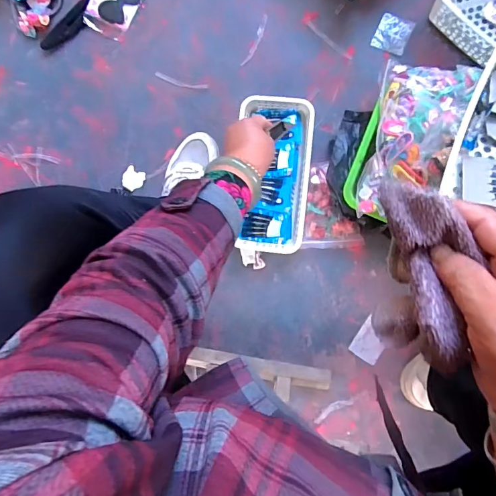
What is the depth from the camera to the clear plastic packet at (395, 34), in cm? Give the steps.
Edges: (400, 17), (384, 52)
Real span across the view ≈ 6.9 cm
Span in the image = √((400 − 384)² + (52 − 17)²) = 38 px
Focal length ≈ 390 px
Distance = focal length × real span / span in the image = 390 × 6.9 / 38 = 70.8 cm
